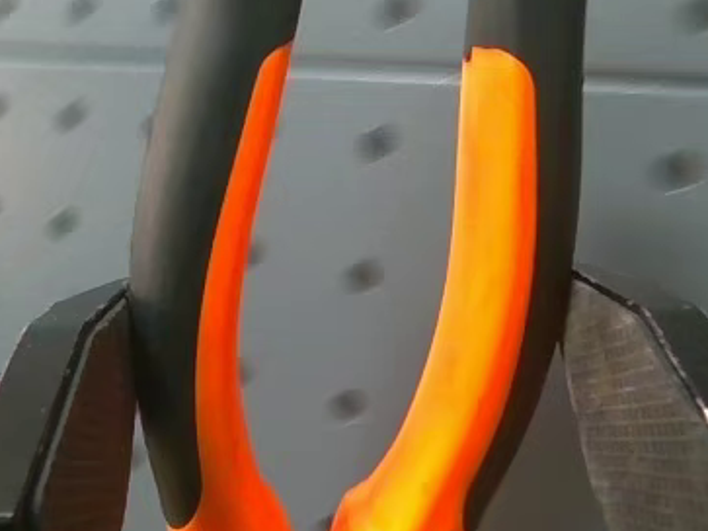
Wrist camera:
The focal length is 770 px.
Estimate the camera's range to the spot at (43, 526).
2.4 inches

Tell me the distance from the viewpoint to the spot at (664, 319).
3.1 inches

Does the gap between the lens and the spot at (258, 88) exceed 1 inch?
yes

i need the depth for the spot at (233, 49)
3.1 inches

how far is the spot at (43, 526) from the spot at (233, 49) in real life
1.9 inches

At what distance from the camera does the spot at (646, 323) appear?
3.1 inches

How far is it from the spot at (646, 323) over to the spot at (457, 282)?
0.8 inches

